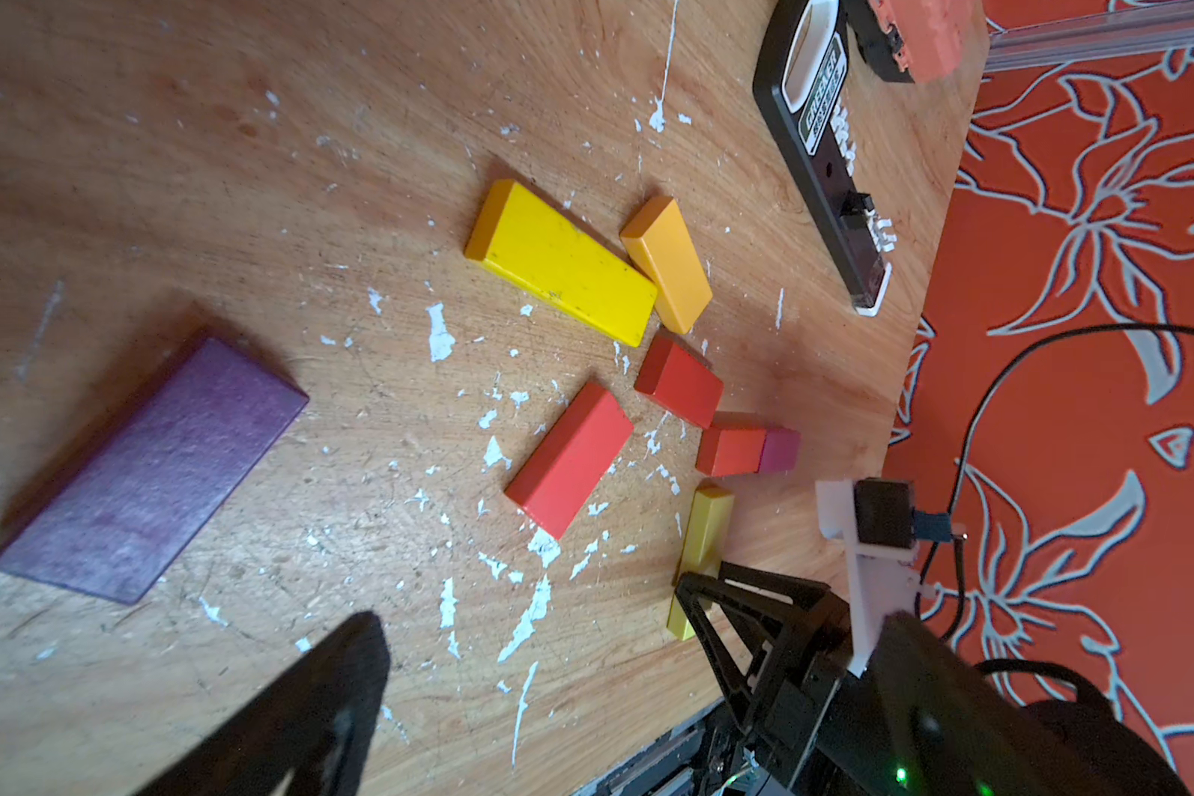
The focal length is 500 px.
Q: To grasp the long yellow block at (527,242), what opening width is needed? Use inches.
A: My estimate is 1.2 inches.
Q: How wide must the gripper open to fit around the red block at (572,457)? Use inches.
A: Close to 1.3 inches.
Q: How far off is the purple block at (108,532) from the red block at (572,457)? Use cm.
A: The distance is about 14.2 centimetres.
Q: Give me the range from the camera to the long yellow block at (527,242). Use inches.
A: Roughly 7.2 inches from the viewpoint.
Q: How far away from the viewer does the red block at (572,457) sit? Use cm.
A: Its depth is about 22.0 centimetres.
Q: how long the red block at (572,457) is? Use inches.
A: 2.4 inches.
